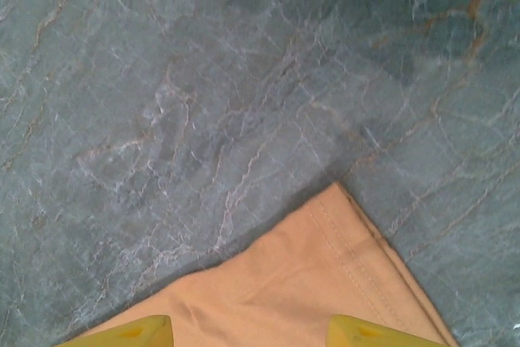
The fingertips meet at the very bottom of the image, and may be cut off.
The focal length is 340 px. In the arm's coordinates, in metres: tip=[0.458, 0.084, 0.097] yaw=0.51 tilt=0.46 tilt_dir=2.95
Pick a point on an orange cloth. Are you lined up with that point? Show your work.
Orange cloth: pixel (250, 316)
Going straight down, the gripper lands at: (303, 254)
Gap right in the image ~ -0.028 m
Gap up in the image ~ -0.037 m
Image right, in the arm's axes = (cos(yaw), sin(yaw)) = (cos(0.51), sin(0.51)) = (0.873, 0.488)
Image up, in the arm's axes = (-sin(yaw), cos(yaw)) = (-0.488, 0.873)
Move = gap right * image right + gap up * image up = -0.028 * (0.873, 0.488) + (-0.037) * (-0.488, 0.873) = (-0.006, -0.046) m
Goal = tip + move = (0.458, 0.084) + (-0.006, -0.046) = (0.452, 0.038) m
Length of the move = sqrt((-0.006)**2 + (-0.046)**2) = 0.046 m
Lined up (within 0.02 m)? 0.046 >= 0.02, so no
